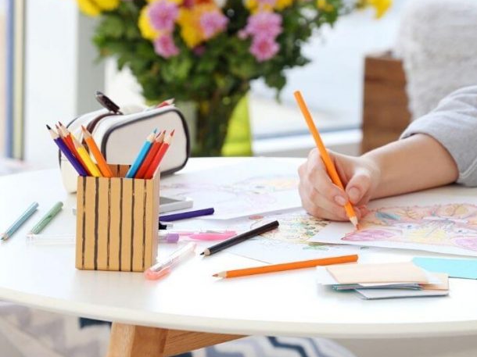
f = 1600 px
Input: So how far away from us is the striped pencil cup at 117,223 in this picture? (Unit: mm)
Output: Estimated at 1652 mm.
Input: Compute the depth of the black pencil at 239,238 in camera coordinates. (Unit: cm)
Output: The black pencil at 239,238 sits about 177.5 cm away.
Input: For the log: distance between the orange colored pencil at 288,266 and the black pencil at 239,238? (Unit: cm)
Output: Approximately 11.5 cm.
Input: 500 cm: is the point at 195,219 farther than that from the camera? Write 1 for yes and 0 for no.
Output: 0
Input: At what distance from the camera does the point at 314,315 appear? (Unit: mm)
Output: Approximately 1540 mm.
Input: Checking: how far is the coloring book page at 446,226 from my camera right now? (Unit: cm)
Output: The coloring book page at 446,226 sits about 189.7 cm away.
